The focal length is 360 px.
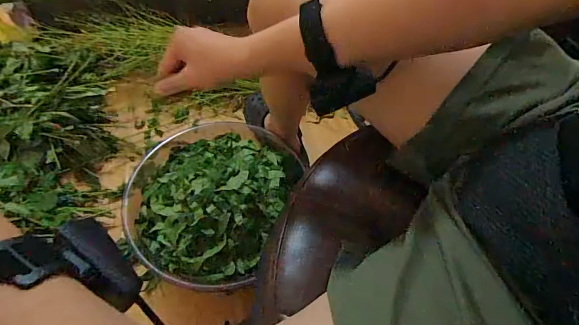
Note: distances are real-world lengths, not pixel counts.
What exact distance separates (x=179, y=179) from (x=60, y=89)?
39.8 cm

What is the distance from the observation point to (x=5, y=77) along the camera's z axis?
2.958 ft

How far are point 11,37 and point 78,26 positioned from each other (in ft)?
0.506

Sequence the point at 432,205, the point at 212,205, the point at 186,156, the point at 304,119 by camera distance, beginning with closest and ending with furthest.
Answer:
1. the point at 432,205
2. the point at 212,205
3. the point at 186,156
4. the point at 304,119

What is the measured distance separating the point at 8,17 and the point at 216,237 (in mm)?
832

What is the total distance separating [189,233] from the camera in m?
0.655

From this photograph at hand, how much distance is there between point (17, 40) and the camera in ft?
3.082

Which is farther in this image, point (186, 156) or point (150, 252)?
point (186, 156)

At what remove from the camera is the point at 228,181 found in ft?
2.239

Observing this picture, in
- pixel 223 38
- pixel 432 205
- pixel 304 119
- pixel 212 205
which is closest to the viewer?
pixel 432 205

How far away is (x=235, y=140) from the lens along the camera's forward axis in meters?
0.809

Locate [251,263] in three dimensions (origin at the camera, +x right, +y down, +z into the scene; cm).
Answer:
(-6.7, 18.2, 67.0)

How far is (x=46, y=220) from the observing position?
76.3cm

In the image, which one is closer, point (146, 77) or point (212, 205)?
point (212, 205)

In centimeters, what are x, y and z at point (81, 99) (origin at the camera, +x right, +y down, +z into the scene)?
(-49.3, -14.9, 88.3)

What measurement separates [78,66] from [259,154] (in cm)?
57.3

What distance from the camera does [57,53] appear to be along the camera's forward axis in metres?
0.949

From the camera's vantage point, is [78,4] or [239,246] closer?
[239,246]

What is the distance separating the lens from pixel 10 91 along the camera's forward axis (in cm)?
87.5

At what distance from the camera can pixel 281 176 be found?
73.2 cm

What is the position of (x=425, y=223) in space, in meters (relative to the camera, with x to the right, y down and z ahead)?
(0.127, 0.057, 0.336)

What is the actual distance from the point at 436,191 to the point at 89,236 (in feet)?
0.966

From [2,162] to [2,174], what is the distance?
0.028m
